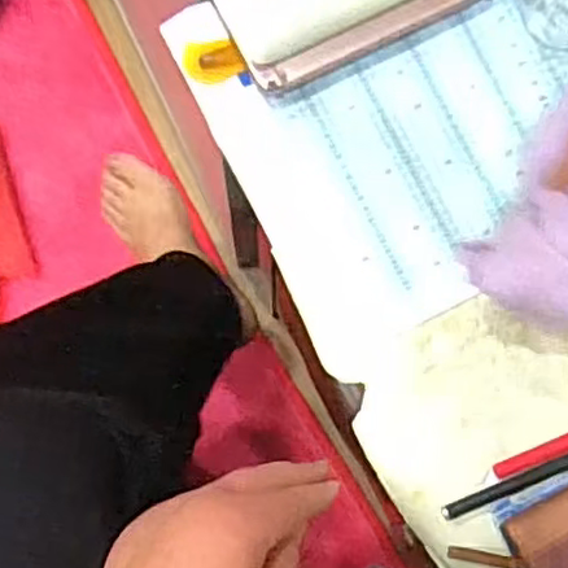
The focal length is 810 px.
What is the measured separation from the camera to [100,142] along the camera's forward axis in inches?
43.89

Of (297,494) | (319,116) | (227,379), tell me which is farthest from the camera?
(227,379)

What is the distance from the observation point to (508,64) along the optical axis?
1.662ft

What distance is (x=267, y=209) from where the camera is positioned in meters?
0.479

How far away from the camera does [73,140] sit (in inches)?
43.85

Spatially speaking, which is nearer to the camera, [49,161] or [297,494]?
[297,494]

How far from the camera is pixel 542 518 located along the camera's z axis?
1.327 ft

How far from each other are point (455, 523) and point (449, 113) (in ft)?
0.788

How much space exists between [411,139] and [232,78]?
0.110 metres

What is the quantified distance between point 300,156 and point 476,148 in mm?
105

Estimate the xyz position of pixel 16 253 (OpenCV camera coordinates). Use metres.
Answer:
(-0.334, -0.034, 1.061)

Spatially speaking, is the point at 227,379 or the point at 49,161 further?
the point at 49,161

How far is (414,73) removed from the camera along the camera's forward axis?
0.502 metres

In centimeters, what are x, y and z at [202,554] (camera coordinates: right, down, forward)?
(-3.5, 11.5, 33.6)

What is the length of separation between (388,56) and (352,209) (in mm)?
97

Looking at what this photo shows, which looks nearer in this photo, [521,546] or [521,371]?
[521,546]

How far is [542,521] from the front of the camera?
0.402 m

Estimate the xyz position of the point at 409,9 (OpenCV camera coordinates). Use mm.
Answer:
(72, -153, 487)

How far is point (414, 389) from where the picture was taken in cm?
45.4

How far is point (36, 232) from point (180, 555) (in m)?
0.807

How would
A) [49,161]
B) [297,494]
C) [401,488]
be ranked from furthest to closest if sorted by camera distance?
[49,161], [401,488], [297,494]

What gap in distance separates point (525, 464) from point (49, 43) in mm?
934

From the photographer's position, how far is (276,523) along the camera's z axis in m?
0.366
